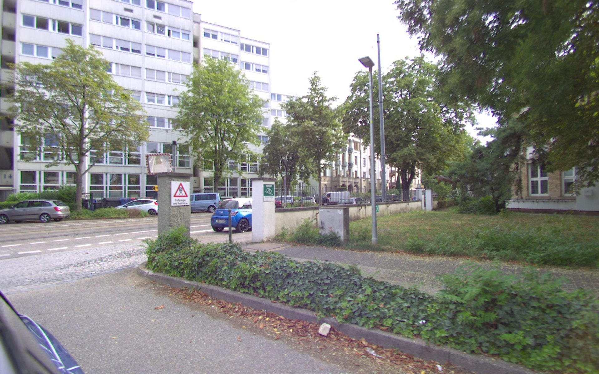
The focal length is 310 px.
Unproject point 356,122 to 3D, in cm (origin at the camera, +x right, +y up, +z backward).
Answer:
(611, 610, -3083)

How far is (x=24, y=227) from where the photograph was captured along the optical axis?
699 inches

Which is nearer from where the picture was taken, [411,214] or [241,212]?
[241,212]

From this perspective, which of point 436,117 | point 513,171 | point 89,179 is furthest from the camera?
point 89,179

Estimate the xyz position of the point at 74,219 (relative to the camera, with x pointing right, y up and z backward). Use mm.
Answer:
(-16131, -2378, -22756)

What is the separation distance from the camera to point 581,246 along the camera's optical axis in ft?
18.4

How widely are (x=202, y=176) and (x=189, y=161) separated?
4.74m

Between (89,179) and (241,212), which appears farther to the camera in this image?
(89,179)

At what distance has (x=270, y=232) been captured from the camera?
9.33 meters

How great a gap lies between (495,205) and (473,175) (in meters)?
2.57

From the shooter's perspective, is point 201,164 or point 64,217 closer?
point 64,217

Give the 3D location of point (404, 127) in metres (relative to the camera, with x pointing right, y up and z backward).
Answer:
(11.46, 6.01, -32.52)

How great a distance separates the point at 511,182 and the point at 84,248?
18.9m

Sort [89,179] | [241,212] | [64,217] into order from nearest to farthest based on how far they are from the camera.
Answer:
1. [241,212]
2. [64,217]
3. [89,179]

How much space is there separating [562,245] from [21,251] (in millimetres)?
14052

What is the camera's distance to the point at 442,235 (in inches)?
351

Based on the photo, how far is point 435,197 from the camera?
87.2ft

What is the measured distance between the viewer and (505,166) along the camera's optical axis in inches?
628

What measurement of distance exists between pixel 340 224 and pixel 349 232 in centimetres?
36

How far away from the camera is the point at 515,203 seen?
2073 centimetres

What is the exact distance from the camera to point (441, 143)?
28.6 meters

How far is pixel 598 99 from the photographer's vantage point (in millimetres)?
8178

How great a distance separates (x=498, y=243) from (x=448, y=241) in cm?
104
